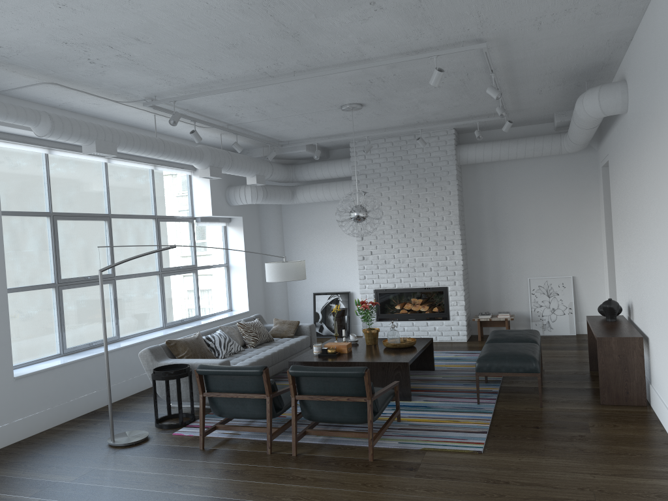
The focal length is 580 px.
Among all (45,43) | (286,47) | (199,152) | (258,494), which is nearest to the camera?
(258,494)

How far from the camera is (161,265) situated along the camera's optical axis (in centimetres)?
802

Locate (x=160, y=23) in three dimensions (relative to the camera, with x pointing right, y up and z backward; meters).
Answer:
(-1.19, 1.56, -3.97)

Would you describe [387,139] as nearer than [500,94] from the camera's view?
No

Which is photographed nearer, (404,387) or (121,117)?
(404,387)

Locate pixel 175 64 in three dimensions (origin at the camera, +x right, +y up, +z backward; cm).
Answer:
(-134, 157, -487)

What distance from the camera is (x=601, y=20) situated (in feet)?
14.8

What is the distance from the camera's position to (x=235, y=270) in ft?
31.8

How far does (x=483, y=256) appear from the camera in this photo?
9.18m

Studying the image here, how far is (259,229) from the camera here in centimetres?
1018

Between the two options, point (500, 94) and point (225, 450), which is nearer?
point (225, 450)

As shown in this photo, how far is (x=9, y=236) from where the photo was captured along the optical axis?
18311 millimetres

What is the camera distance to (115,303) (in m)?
7.13

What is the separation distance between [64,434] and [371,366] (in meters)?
3.01

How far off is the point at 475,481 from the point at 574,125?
4.40 meters

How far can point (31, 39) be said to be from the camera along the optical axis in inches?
162

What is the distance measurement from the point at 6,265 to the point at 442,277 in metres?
15.5

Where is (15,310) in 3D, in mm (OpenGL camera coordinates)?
(-10074, -1912, -18326)

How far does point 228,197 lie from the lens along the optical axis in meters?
9.12

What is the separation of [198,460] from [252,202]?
5.17m

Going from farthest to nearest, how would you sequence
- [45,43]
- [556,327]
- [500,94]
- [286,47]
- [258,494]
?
1. [556,327]
2. [500,94]
3. [286,47]
4. [45,43]
5. [258,494]

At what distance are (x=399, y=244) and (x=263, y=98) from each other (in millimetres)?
3676

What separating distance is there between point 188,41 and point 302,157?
535 cm
